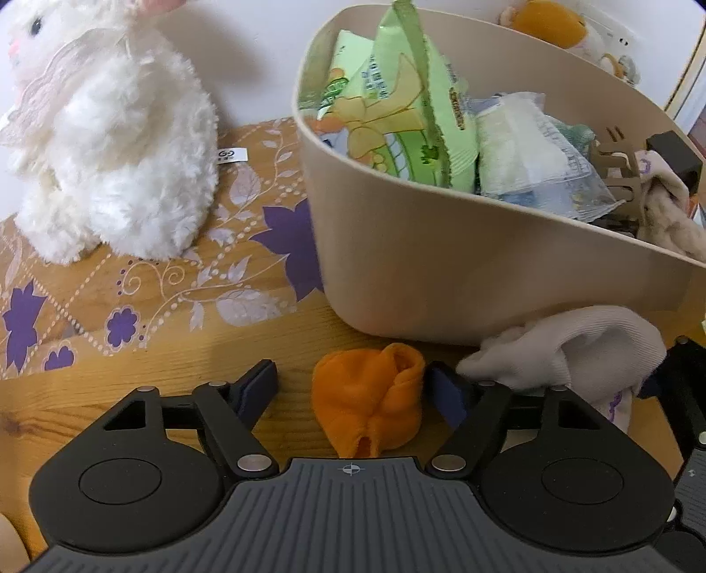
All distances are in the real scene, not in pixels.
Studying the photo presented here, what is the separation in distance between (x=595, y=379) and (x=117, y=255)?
11.22 inches

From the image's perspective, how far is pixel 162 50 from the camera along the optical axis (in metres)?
0.125

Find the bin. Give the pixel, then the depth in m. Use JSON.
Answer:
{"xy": [485, 273], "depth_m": 0.092}

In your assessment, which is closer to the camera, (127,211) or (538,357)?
(538,357)

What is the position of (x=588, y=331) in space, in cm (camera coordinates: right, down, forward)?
(7.6, 1.2, 8.7)

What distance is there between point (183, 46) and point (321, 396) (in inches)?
10.88

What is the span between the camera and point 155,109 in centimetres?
13.6

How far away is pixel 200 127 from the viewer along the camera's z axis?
0.591 ft

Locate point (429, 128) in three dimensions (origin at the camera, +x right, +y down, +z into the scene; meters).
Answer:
(0.027, -0.060, 0.106)

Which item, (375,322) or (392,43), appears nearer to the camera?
(392,43)

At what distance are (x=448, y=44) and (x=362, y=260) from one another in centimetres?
20.1

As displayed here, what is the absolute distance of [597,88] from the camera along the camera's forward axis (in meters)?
0.176

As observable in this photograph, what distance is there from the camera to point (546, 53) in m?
0.173

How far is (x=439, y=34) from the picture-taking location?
6.87 inches

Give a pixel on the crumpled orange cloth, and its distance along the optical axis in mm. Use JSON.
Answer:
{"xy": [368, 396], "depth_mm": 128}

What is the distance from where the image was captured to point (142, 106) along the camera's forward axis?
12.3 cm

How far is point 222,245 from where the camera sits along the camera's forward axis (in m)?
0.200

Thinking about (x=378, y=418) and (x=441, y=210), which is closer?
(x=441, y=210)

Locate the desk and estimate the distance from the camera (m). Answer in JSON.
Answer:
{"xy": [176, 370], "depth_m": 0.161}

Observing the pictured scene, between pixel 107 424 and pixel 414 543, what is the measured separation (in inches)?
3.12
